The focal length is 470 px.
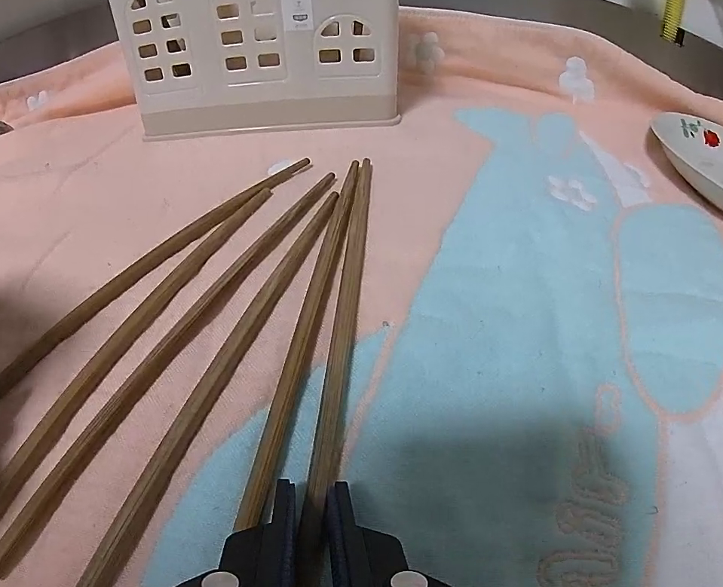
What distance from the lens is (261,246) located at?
0.667 feet

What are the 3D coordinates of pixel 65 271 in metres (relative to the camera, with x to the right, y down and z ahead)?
(-0.145, -0.017, 0.198)

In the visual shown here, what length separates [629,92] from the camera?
14.22 inches

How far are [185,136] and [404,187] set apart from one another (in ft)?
0.560

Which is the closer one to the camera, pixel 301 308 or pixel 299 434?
pixel 299 434

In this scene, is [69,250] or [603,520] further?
[69,250]

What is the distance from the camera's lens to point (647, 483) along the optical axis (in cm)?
12.3

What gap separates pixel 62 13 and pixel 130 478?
49.0 centimetres

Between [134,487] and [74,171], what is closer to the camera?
[134,487]

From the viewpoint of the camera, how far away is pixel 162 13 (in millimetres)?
247

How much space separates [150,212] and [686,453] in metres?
0.272

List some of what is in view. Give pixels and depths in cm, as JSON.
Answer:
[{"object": "towel", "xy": [572, 334], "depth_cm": 17.0}]

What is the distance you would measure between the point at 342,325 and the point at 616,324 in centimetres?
11.5

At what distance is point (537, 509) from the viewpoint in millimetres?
119

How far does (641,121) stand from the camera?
14.03 inches

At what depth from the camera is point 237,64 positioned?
278mm

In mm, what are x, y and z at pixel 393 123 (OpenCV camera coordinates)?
(25, -122, 317)

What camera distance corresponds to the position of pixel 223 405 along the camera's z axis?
5.65 inches
